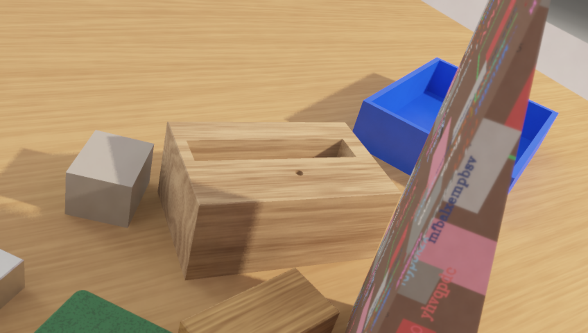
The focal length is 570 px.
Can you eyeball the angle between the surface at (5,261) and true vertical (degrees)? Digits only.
90
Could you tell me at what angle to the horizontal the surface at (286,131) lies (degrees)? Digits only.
0
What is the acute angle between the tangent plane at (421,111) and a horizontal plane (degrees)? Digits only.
0
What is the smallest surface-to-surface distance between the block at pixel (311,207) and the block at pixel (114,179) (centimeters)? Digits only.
0.7
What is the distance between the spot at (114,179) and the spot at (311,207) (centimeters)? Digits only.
9.7
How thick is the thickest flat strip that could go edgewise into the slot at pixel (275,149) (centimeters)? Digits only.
1.8
